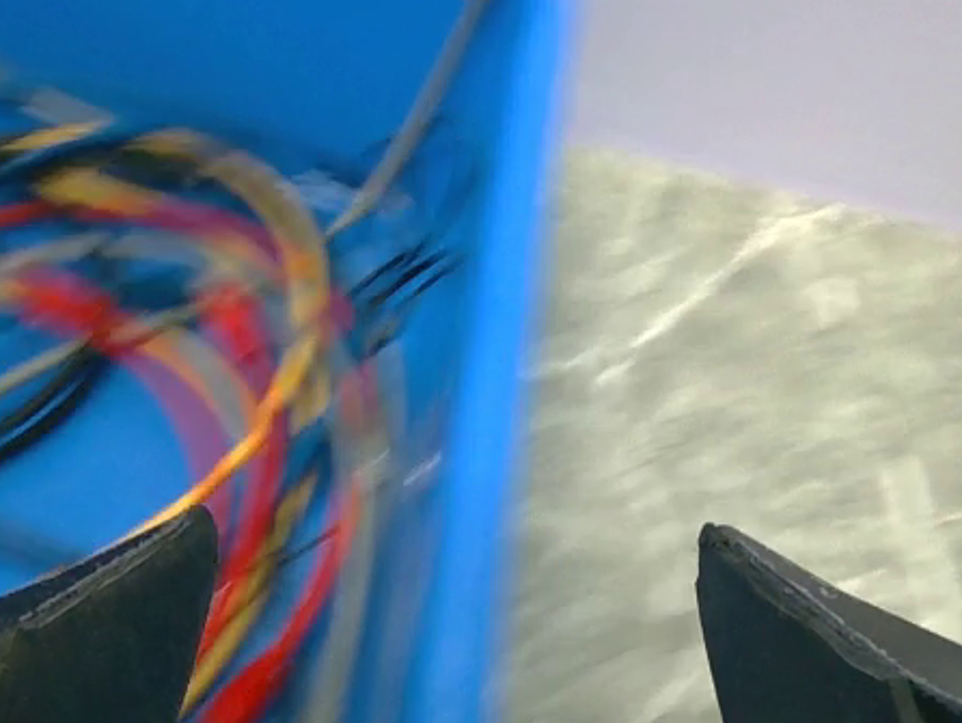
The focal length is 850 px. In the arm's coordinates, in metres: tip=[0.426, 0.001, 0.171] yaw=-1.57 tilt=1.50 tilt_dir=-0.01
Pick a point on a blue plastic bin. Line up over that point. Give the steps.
Blue plastic bin: pixel (300, 24)
Where the gripper would land: (428, 611)
Offset right in the picture ~ -0.063 m
Offset up in the picture ~ 0.259 m
Picture right, in the arm's axes = (cos(yaw), sin(yaw)) = (cos(-1.57), sin(-1.57)) = (0.001, -1.000)
Picture up, in the arm's axes = (-sin(yaw), cos(yaw)) = (1.000, 0.001)
Move = offset right * picture right + offset up * picture up = -0.063 * (0.001, -1.000) + 0.259 * (1.000, 0.001) = (0.259, 0.063) m
New position = tip + move = (0.426, 0.001) + (0.259, 0.063) = (0.685, 0.064) m
Length of the move = sqrt(0.259**2 + 0.063**2) = 0.267 m
Lined up to begin with (within 0.02 m)? 0.267 >= 0.02, so no
